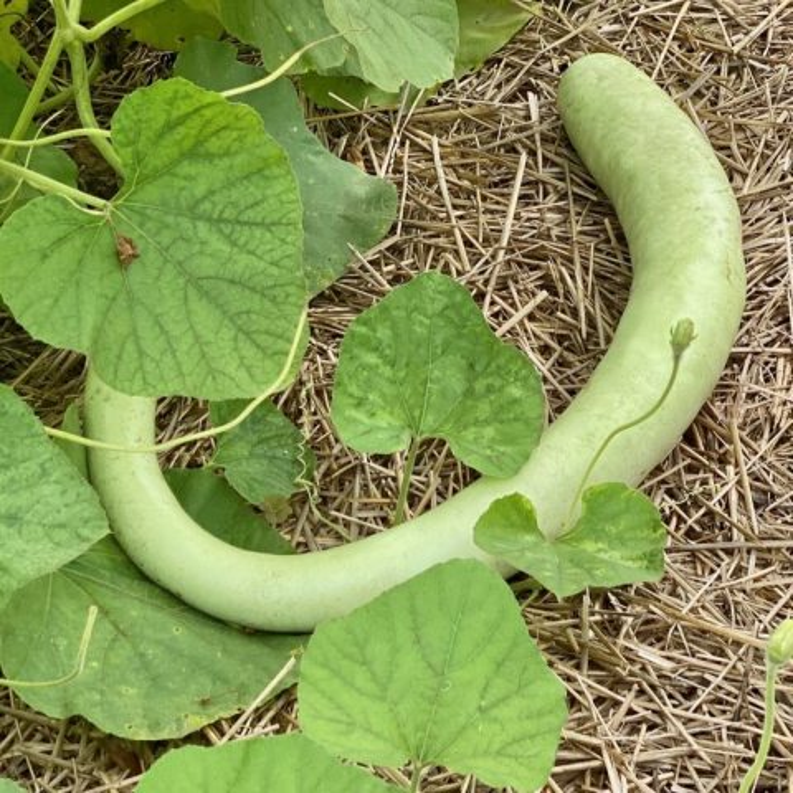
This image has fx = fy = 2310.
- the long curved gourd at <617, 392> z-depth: 1.7 m
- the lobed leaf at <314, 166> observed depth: 1.8 m
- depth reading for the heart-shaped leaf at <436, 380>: 1.6 m
